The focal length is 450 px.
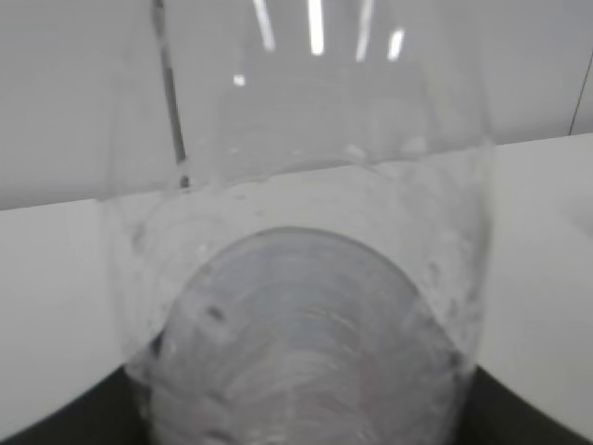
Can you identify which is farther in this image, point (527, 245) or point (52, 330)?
point (527, 245)

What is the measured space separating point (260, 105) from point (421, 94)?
149mm

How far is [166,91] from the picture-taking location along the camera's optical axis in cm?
35.4

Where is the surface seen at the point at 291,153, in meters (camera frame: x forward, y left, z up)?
(0.398, 0.005, 0.047)

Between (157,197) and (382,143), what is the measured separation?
0.670 feet

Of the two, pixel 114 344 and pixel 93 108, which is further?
pixel 93 108

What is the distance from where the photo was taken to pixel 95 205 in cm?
36.9

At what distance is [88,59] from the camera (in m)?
0.33

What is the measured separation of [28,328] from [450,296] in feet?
0.79

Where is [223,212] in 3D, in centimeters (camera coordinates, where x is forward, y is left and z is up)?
(34.8, 5.6, -0.4)

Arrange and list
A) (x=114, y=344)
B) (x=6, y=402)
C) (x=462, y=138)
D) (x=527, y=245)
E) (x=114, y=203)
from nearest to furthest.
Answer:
(x=6, y=402) < (x=114, y=344) < (x=527, y=245) < (x=114, y=203) < (x=462, y=138)

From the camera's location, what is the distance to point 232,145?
39.0 cm

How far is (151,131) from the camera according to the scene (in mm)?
368

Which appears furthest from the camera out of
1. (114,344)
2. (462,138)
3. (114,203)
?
(462,138)

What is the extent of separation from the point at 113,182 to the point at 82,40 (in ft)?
0.37

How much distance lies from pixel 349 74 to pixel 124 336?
26.7cm

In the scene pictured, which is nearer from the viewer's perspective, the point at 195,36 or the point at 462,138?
the point at 195,36

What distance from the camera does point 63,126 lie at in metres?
0.35

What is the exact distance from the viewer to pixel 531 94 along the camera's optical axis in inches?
17.74

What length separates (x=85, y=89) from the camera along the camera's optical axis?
1.117ft

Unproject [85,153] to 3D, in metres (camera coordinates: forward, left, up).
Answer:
(0.367, 0.168, 0.043)

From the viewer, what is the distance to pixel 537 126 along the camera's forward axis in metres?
0.47

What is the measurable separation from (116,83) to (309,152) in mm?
164
